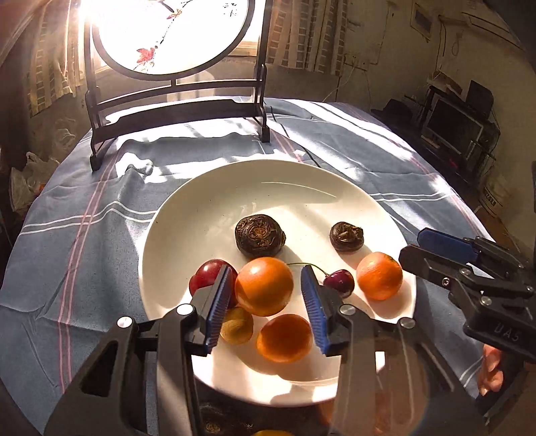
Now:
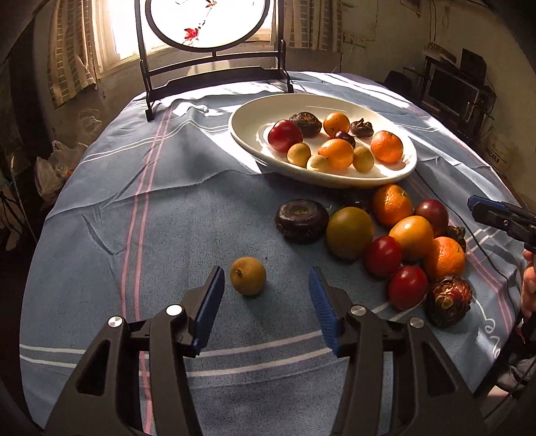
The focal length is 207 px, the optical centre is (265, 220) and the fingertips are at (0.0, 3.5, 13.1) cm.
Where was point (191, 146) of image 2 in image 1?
[108, 256]
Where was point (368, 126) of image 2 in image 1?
[357, 235]
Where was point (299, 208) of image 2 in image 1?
[212, 421]
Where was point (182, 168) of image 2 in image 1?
[98, 296]
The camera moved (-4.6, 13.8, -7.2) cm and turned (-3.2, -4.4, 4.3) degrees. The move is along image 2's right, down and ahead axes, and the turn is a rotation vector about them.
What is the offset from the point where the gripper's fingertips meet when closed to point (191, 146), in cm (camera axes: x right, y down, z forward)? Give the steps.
In image 1: (108, 256)
Lens distortion: too large to triangulate
Depth by eye: about 24.6 cm
Right of the camera: about -9.8 cm
Down from the camera: about -9.6 cm
From the fingertips = (right, down, depth) - fingertips = (-9.8, -9.6, 24.6) - (0.0, 3.5, 13.1) = (-9.8, -13.1, 11.5) cm
Would closing now pinch that exact spot? no
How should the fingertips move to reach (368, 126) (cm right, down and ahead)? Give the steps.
In image 1: (357, 235)
Lens distortion: too large to triangulate
Depth by eye: about 26.2 cm
Right of the camera: about 15.5 cm
Down from the camera: about -14.2 cm
From the fingertips = (right, down, depth) - fingertips = (15.5, -14.2, 26.2) - (0.0, 3.5, 13.1) = (15.5, -17.7, 13.1) cm
Would closing now pinch that exact spot? no
